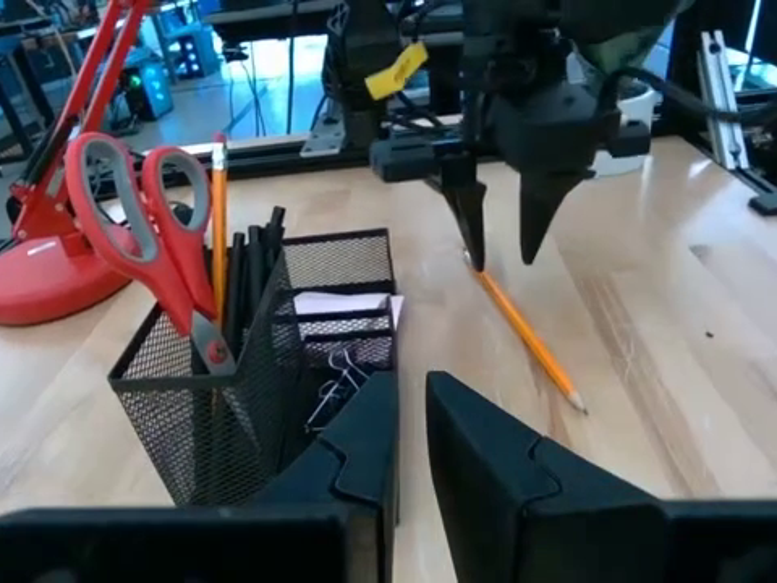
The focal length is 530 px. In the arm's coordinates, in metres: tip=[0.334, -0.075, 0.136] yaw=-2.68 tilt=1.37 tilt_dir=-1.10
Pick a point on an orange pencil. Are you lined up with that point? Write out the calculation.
Orange pencil: pixel (512, 316)
Spot straight below the gripper: below the picture
Offset right in the picture ≈ 0.082 m
Offset up in the picture ≈ 0.207 m
Picture right, in the arm's axes = (cos(yaw), sin(yaw)) = (cos(-2.68), sin(-2.68)) = (-0.895, -0.445)
Picture up, in the arm's axes = (-sin(yaw), cos(yaw)) = (0.445, -0.895)
Move = offset right × picture right + offset up × picture up = 0.082 × (-0.895, -0.445) + 0.207 × (0.445, -0.895) = (0.019, -0.222) m
Goal = tip + move = (0.334, -0.075) + (0.019, -0.222) = (0.353, -0.297) m
Distance to move = √(0.019² + (-0.222)²) = 0.223 m
Lined up (within 0.02 m)? 0.223 ≥ 0.02, so no
